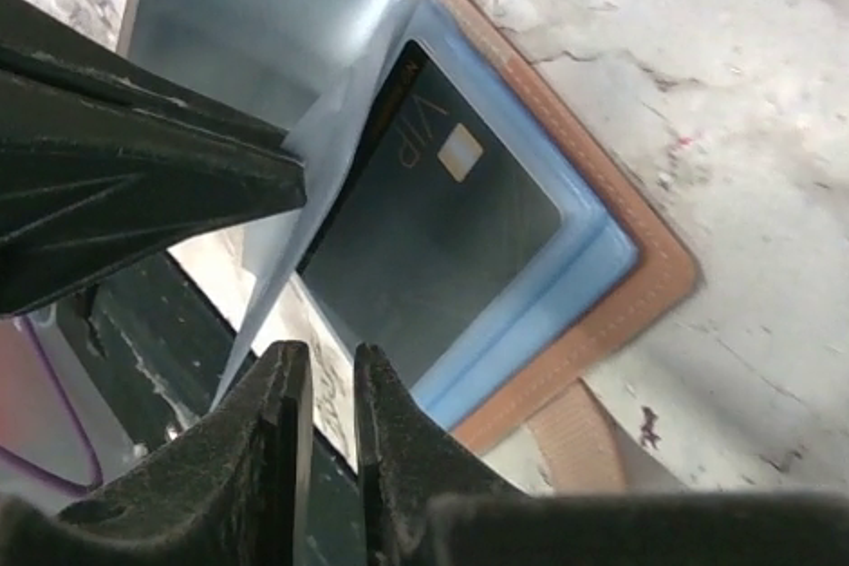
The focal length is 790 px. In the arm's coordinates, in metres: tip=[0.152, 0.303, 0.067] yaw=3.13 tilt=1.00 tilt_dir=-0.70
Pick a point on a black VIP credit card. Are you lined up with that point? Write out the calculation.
Black VIP credit card: at (441, 221)
Where the gripper would land if lowered vertically: (489, 301)
Offset right in the picture: about -0.016 m
Offset up in the picture: about 0.016 m
Picture right, in the arm's axes = (cos(yaw), sin(yaw)) = (cos(3.13), sin(3.13)) = (-1.000, 0.012)
Picture up, in the arm's axes = (-sin(yaw), cos(yaw)) = (-0.012, -1.000)
Move = offset right * picture right + offset up * picture up = -0.016 * (-1.000, 0.012) + 0.016 * (-0.012, -1.000) = (0.016, -0.016) m
Goal = tip + move = (0.152, 0.303) + (0.016, -0.016) = (0.168, 0.287) m
Length of the move = sqrt(0.016^2 + (-0.016)^2) = 0.023 m
Lined up (within 0.02 m)? 0.023 >= 0.02, so no
